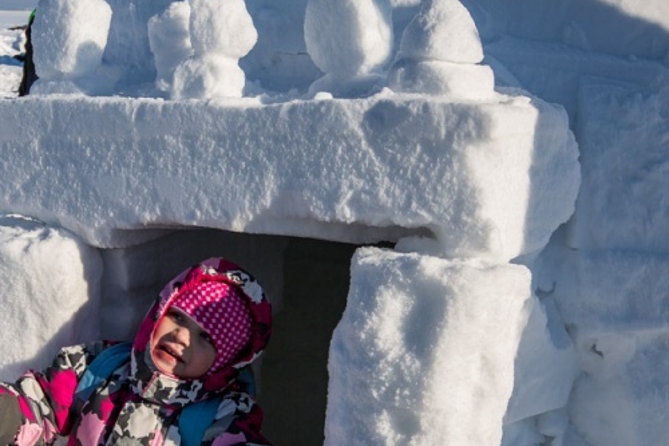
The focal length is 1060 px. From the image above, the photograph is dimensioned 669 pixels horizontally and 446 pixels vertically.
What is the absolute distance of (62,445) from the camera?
306cm

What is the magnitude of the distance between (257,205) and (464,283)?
0.59 metres

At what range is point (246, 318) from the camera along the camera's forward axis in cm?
289

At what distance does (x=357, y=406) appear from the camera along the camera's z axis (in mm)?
2552

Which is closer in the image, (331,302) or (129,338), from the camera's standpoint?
(129,338)

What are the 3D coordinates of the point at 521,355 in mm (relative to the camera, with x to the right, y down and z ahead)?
(524, 381, 3092)

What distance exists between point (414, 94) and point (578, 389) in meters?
1.24

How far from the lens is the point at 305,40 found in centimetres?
306

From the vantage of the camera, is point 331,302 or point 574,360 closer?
point 574,360

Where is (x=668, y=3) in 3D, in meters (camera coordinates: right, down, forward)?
(0.96, -0.63, 3.34)

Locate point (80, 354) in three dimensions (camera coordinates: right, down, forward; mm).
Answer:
(-731, 376, 2984)

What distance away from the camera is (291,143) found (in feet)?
8.64

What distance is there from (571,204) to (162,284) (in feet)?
4.28

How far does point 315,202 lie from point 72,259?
0.87 metres

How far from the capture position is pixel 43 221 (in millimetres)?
3200

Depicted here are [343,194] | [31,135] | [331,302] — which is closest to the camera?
[343,194]

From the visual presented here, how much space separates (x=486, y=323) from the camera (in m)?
2.43

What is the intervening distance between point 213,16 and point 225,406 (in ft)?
3.42

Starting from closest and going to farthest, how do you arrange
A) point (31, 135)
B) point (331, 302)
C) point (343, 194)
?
point (343, 194), point (31, 135), point (331, 302)

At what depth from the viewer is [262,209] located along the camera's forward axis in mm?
2686

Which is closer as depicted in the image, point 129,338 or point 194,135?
point 194,135

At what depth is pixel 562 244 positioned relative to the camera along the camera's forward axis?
3321 millimetres

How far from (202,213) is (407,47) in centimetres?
66
